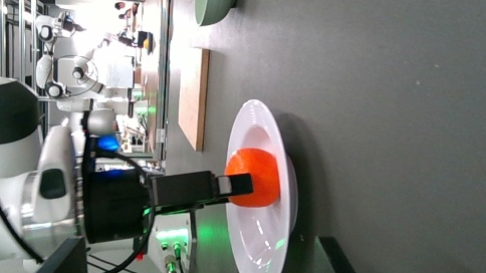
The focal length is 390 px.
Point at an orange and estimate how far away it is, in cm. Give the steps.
Location: (255, 177)
Opposite edges: (252, 148), (252, 207)
Size in the image = 207 − 148 = 59 px
Physical size ≈ 6.4 cm
Distance from the camera = focal length × physical size / size in the image = 390 × 6.4 / 59 = 42.3 cm
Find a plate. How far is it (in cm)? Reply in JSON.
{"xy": [261, 267], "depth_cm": 42.9}
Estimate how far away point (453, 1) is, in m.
0.224
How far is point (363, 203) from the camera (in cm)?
29.8
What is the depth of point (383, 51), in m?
0.284
